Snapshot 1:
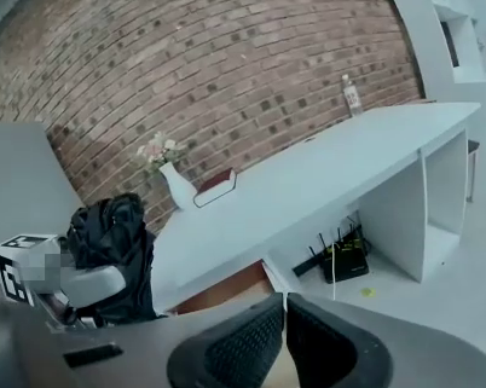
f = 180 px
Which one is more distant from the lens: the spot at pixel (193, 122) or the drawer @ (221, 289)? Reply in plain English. My answer is the spot at pixel (193, 122).
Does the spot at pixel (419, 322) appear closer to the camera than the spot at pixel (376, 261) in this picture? yep
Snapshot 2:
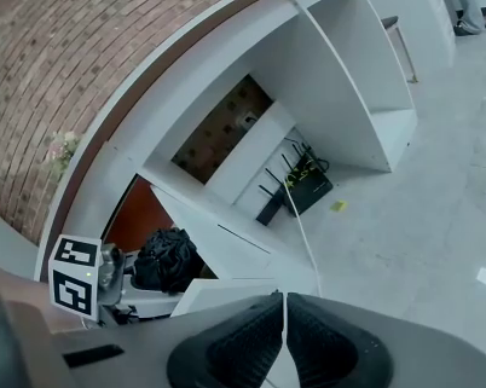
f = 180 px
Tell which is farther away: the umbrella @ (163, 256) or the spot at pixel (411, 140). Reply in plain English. The spot at pixel (411, 140) is the farther one.
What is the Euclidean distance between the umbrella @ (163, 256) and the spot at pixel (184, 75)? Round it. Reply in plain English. My estimate is 31 centimetres.
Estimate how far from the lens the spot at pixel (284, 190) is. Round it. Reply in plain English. I'd say 100 centimetres.
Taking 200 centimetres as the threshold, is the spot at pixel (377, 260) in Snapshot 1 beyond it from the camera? nope
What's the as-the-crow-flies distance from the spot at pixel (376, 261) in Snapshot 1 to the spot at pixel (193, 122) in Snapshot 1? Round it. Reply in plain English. About 119 centimetres apart.
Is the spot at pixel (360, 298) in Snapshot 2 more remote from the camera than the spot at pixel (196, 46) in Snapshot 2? yep
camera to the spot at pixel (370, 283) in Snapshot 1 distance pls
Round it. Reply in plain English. About 73 centimetres from the camera.
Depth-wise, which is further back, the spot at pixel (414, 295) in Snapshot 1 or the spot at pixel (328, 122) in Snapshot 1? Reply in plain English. The farther one is the spot at pixel (328, 122) in Snapshot 1.
